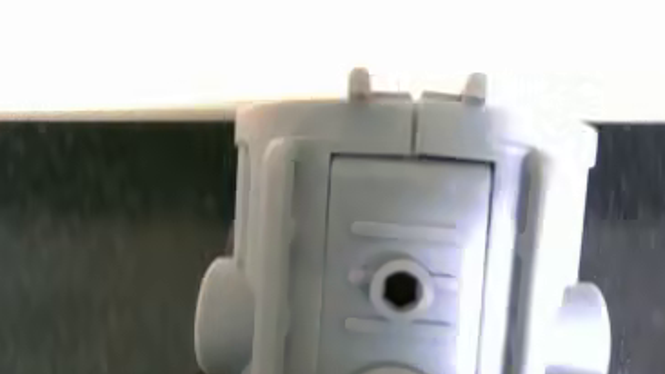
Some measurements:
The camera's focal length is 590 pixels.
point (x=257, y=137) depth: 73 mm.
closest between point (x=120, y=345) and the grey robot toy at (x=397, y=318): The grey robot toy at (x=397, y=318).
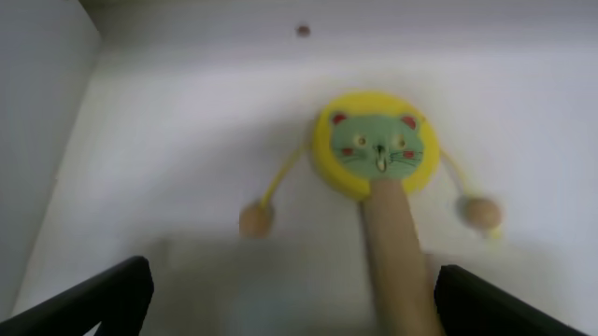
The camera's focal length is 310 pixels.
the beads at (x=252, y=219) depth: 121 mm.
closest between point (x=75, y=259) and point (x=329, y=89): Point (x=75, y=259).
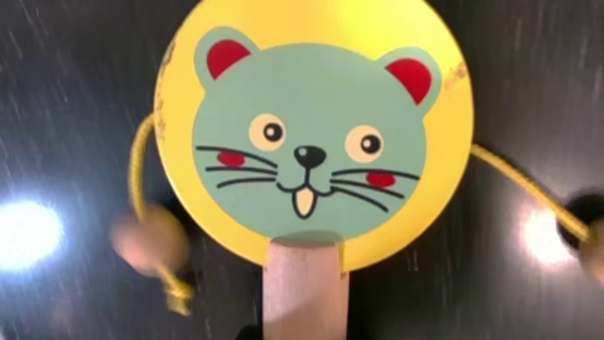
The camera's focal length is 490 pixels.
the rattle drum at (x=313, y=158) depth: 73 mm.
